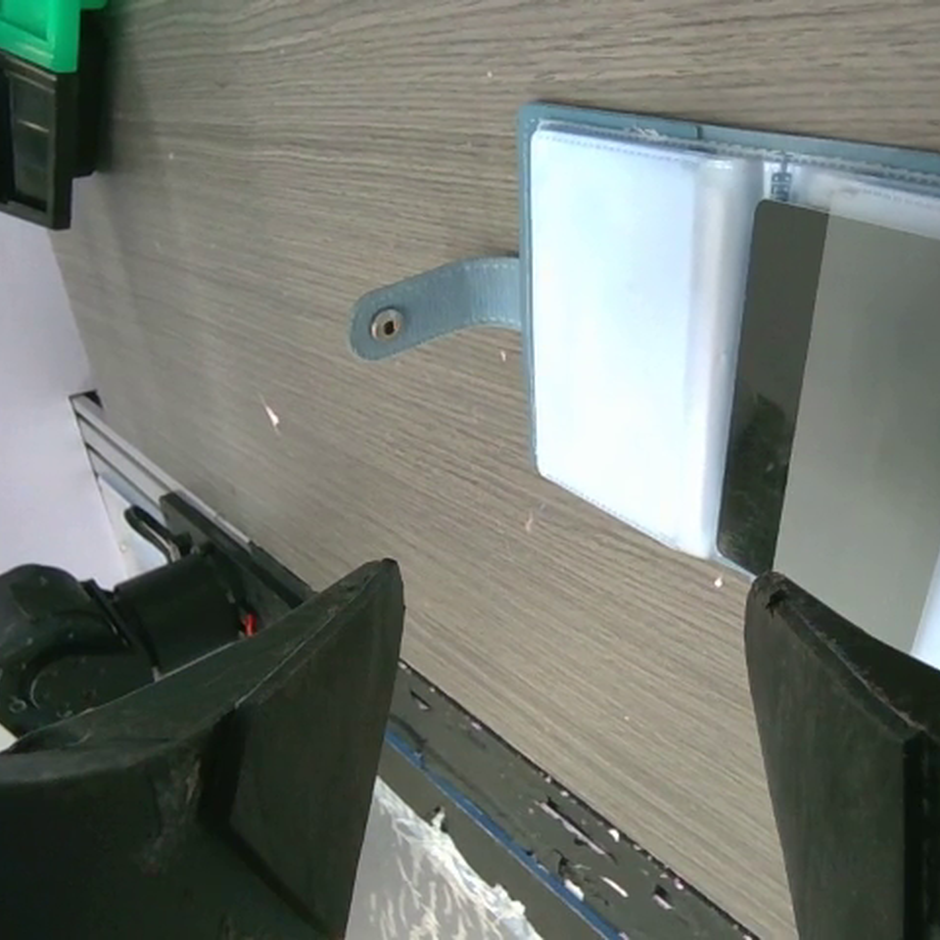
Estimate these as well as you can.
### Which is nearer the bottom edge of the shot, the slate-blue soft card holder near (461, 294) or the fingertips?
The fingertips.

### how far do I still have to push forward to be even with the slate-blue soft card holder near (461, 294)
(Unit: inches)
4.5 inches.

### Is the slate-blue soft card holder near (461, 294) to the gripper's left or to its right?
Left.

